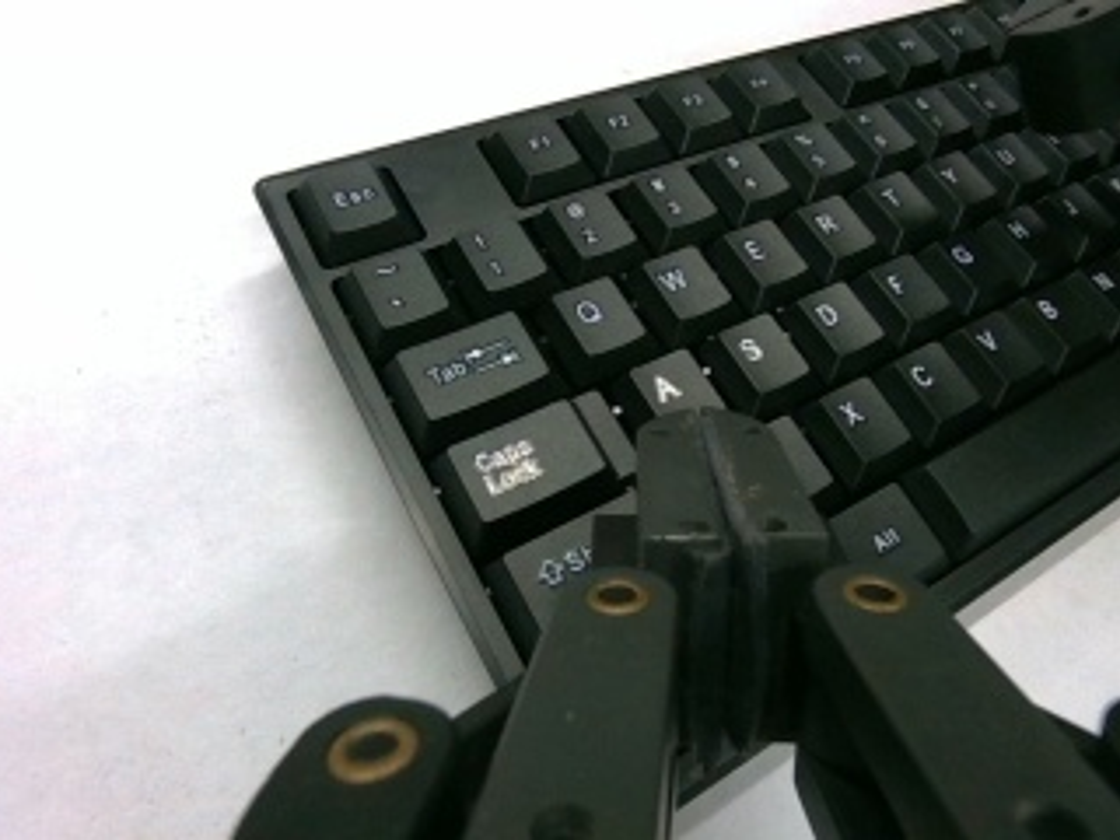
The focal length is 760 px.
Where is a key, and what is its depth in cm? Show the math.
Position in the image: (474, 376)
Edge pixels: (401, 408), (536, 351)
Size in the image = sqrt((536 - 401)^2 + (408 - 351)^2) = 147 px
Physical size ≈ 2.4 cm
Distance = focal length * physical size / size in the image = 760 * 2.4 / 147 = 12.4 cm
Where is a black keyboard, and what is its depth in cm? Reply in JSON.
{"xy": [778, 236], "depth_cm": 15.2}
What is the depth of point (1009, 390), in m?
0.146
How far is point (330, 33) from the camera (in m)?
0.190
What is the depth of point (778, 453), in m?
0.089
